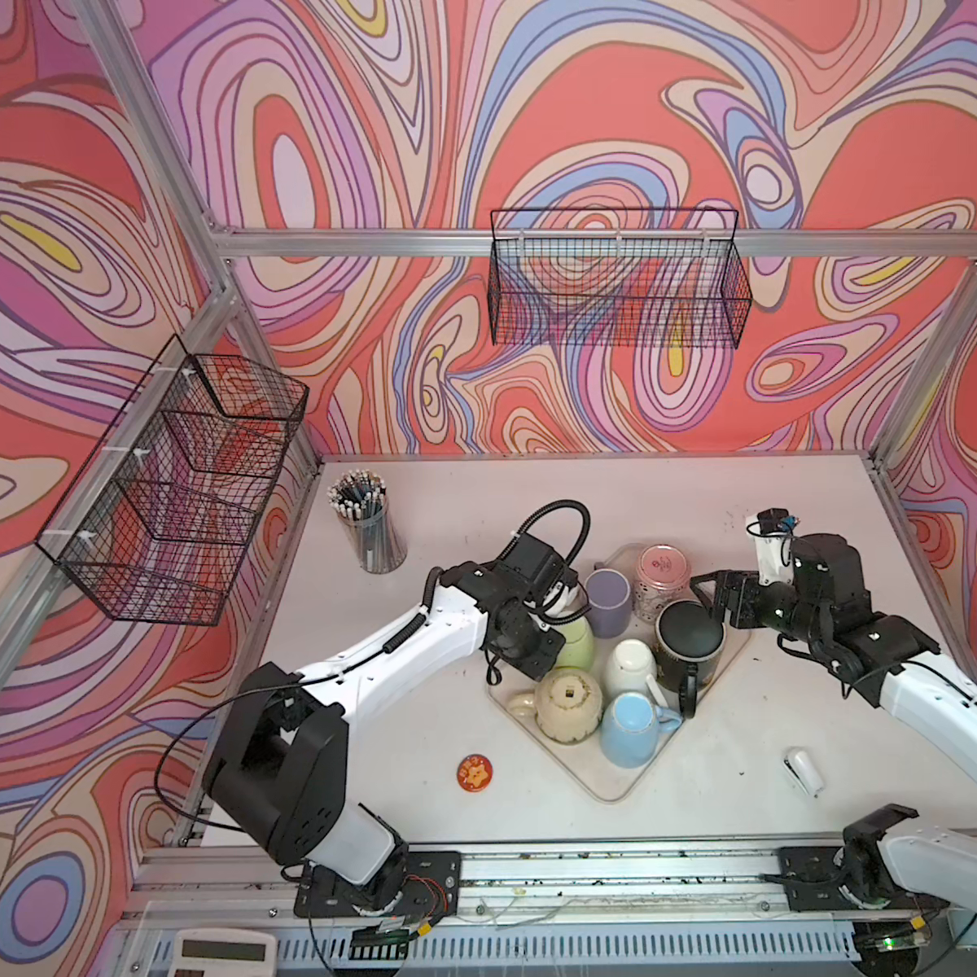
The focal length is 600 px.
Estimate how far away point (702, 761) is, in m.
0.85
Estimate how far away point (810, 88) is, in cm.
79.1
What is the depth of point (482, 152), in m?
0.84
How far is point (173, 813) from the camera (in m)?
0.45
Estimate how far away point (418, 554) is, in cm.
108.1
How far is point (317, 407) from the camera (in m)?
1.17
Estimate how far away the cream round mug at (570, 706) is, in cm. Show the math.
Real size ≈ 10.0 cm
Endpoints: (533, 706), (606, 706)
Size in pixels = 606 − 533 = 73 px
Depth = focal length × real size / size in pixels = 600 × 10.0 / 73 = 82.2 cm
